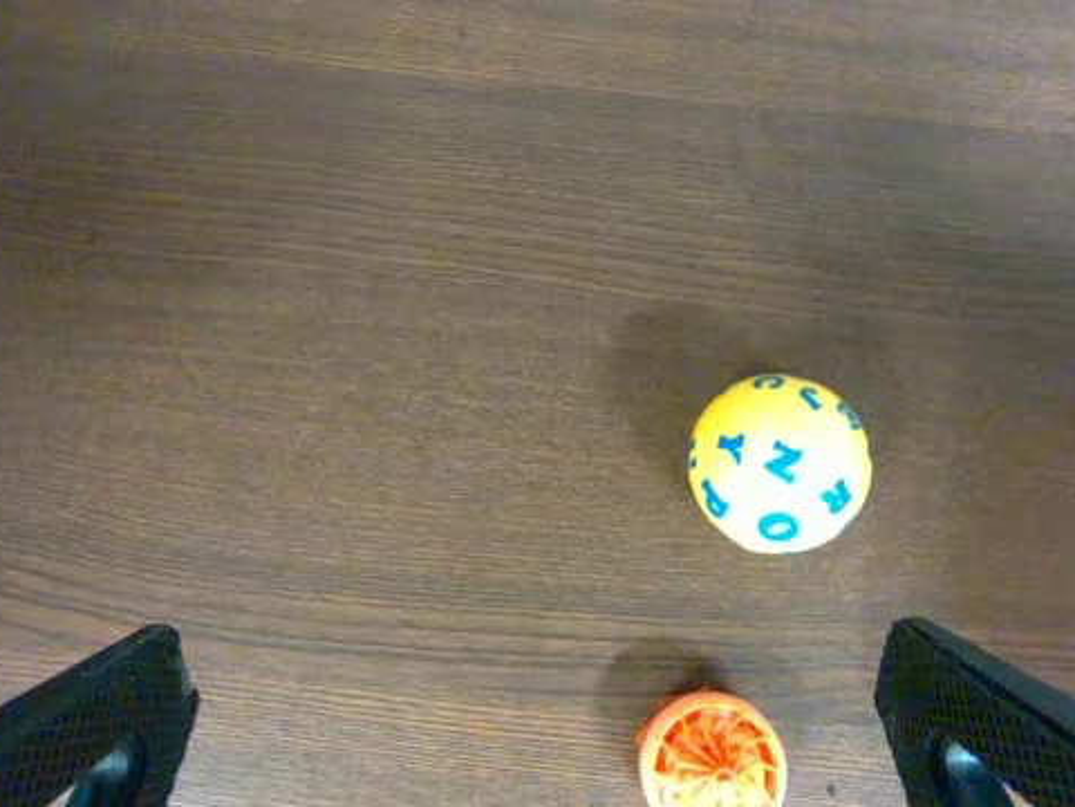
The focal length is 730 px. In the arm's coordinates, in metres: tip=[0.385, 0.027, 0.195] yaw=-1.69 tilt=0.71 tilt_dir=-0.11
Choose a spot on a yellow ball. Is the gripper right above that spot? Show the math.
Yellow ball: pixel (780, 467)
Going straight down, the gripper lands at: (541, 618)
Gap right in the image: about 0.080 m
Gap up in the image: about 0.051 m
Image right, in the arm's axes = (cos(yaw), sin(yaw)) = (cos(-1.69), sin(-1.69)) = (-0.119, -0.993)
Image up, in the arm's axes = (-sin(yaw), cos(yaw)) = (0.993, -0.119)
Move = gap right * image right + gap up * image up = 0.080 * (-0.119, -0.993) + 0.051 * (0.993, -0.119) = (0.041, -0.086) m
Goal = tip + move = (0.385, 0.027) + (0.041, -0.086) = (0.426, -0.059) m
Length of the move = sqrt(0.041^2 + (-0.086)^2) = 0.095 m
Lined up (within 0.02 m)? 0.095 >= 0.02, so no
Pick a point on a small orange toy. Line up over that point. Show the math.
Small orange toy: pixel (711, 749)
Going straight down, the gripper lands at: (541, 618)
Gap right in the image: about 0.061 m
Gap up in the image: about -0.044 m
Image right, in the arm's axes = (cos(yaw), sin(yaw)) = (cos(-1.69), sin(-1.69)) = (-0.119, -0.993)
Image up, in the arm's axes = (-sin(yaw), cos(yaw)) = (0.993, -0.119)
Move = gap right * image right + gap up * image up = 0.061 * (-0.119, -0.993) + (-0.044) * (0.993, -0.119) = (-0.051, -0.055) m
Goal = tip + move = (0.385, 0.027) + (-0.051, -0.055) = (0.334, -0.028) m
Length of the move = sqrt((-0.051)^2 + (-0.055)^2) = 0.075 m
Lined up before the move (within 0.02 m)? 0.075 >= 0.02, so no
